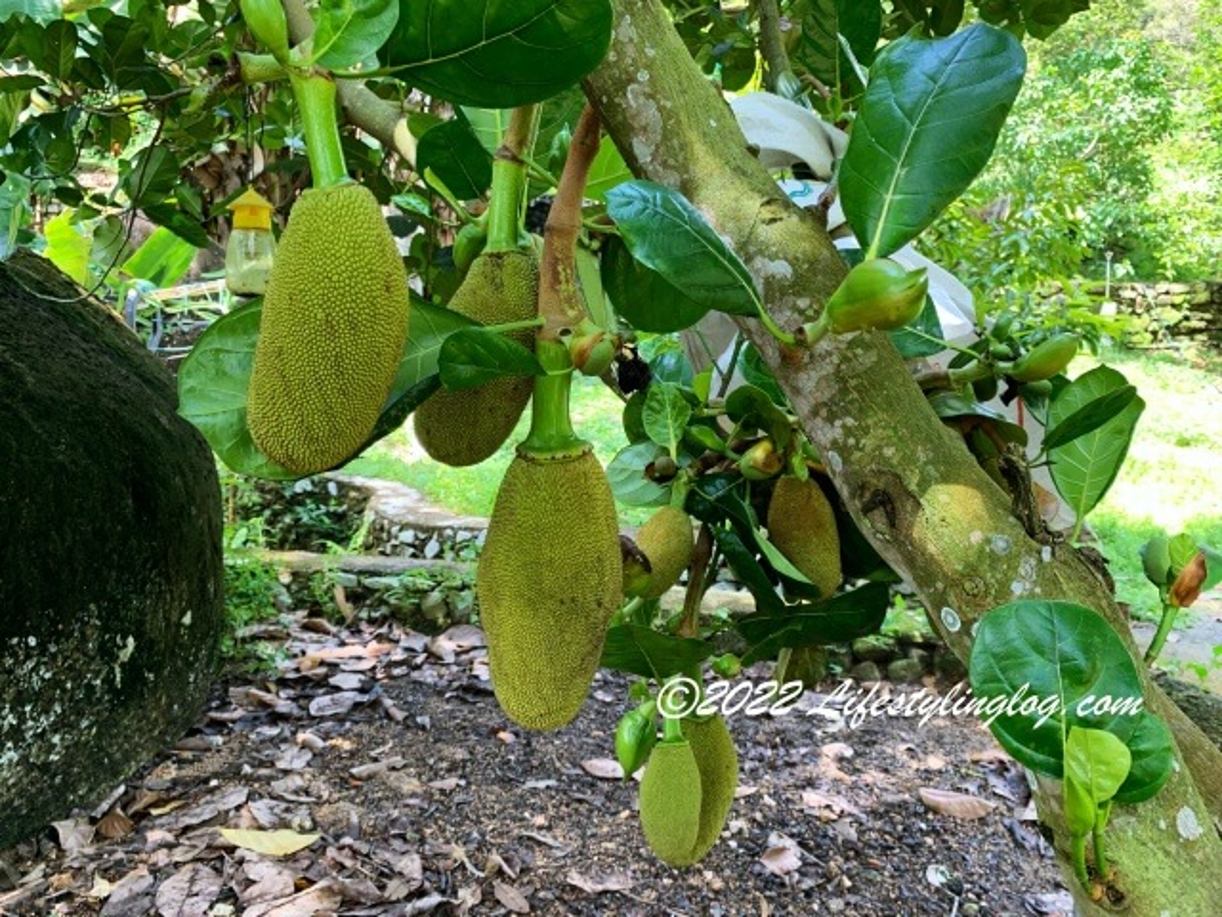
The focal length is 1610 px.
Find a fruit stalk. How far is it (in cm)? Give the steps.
Location: (566, 234)
Endpoints: (550, 339), (587, 106)
Size in the image = sqrt((587 - 550)^2 + (339 - 106)^2) = 236 px
True size: about 17.6 cm
Distance from the camera = focal length * true size / size in the image = 1610 * 17.6 / 236 = 120.1 cm
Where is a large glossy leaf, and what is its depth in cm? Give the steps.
Location: (927, 130)
Endpoints: (858, 237), (991, 27)
Size in the image = sqrt((991 - 858)^2 + (237 - 27)^2) = 249 px
True size: about 17.3 cm
Distance from the camera = focal length * true size / size in the image = 1610 * 17.3 / 249 = 111.9 cm
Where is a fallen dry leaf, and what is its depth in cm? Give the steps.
Location: (270, 841)
Endpoints: (222, 835), (312, 843)
Size in the image = sqrt((312 - 222)^2 + (843 - 835)^2) = 90 px
True size: about 14.1 cm
Distance from the camera = focal length * true size / size in the image = 1610 * 14.1 / 90 = 252.2 cm
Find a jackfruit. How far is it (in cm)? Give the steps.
Location: (327, 333)
Endpoints: (304, 470), (354, 184)
Size in the image = sqrt((354 - 304)^2 + (470 - 184)^2) = 290 px
True size: about 19.5 cm
Distance from the camera = focal length * true size / size in the image = 1610 * 19.5 / 290 = 108.3 cm
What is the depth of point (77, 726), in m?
2.62
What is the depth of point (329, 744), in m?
3.02
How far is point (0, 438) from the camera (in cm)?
249.5
